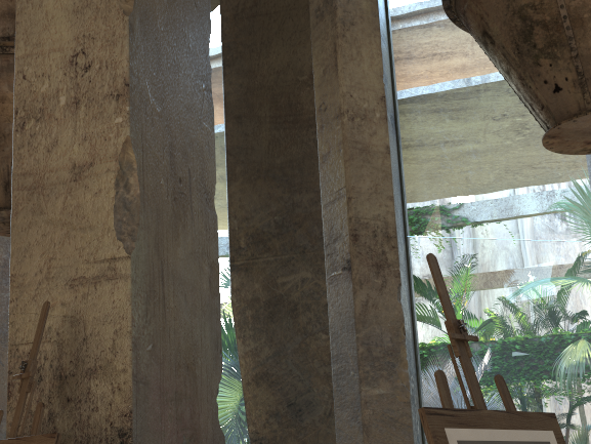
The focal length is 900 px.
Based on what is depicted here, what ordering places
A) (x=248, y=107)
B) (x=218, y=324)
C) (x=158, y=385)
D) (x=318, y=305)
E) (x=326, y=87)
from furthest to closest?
(x=248, y=107), (x=318, y=305), (x=326, y=87), (x=218, y=324), (x=158, y=385)

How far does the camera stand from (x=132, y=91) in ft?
13.7

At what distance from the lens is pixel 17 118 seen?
169 inches

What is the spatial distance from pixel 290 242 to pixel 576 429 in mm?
40574

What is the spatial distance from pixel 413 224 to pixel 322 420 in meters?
36.6

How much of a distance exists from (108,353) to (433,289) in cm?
4481

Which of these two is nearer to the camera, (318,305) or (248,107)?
(318,305)

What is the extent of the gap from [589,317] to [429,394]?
18.9 m

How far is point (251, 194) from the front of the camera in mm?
7733

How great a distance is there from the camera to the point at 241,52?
8.13 m

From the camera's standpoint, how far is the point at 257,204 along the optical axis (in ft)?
25.2

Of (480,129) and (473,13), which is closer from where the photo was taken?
(473,13)

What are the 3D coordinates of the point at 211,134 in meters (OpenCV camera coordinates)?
(-0.48, -0.49, 5.14)

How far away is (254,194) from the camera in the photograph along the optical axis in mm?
7722

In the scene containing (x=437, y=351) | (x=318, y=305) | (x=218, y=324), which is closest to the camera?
(x=218, y=324)

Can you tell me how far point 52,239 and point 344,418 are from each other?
1.97 m

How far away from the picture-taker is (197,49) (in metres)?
5.10

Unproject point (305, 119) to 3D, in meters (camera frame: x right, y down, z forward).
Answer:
(0.08, -0.87, 7.77)

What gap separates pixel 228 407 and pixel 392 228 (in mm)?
31122

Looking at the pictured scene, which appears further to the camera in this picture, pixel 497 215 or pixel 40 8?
pixel 497 215

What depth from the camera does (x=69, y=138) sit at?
416cm

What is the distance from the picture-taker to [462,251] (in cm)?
5600

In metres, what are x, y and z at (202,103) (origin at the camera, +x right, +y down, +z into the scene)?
(-0.52, -0.66, 5.06)
